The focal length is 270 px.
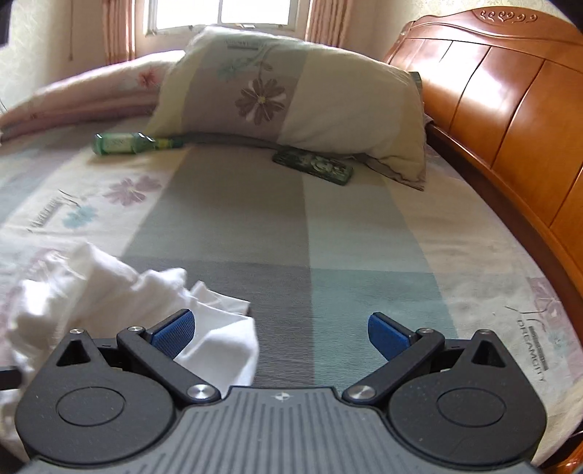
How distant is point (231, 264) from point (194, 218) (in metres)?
0.112

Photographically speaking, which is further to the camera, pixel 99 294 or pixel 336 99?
pixel 336 99

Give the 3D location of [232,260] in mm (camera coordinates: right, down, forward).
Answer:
(-59, 11, 324)

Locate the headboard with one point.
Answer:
(510, 91)

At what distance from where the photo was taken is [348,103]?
506 mm

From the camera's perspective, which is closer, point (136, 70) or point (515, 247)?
point (515, 247)

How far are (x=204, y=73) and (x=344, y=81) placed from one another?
1.040ft

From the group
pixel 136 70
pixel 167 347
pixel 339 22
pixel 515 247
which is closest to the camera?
pixel 167 347

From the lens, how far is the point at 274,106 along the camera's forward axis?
51.8 centimetres

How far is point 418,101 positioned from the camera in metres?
0.552

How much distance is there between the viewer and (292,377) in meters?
0.226

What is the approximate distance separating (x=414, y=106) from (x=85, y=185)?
754 millimetres

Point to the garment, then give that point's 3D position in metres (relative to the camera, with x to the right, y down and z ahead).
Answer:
(219, 339), at (-0.037, 0.052, 0.152)

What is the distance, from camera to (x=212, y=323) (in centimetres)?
18.1

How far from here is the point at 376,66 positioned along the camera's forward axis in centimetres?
52.5

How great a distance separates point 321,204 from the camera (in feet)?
1.440

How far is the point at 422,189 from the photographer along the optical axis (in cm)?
51.8

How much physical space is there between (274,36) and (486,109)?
0.628m

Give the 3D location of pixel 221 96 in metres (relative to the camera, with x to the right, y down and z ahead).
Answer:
(-0.133, -0.338, 0.519)
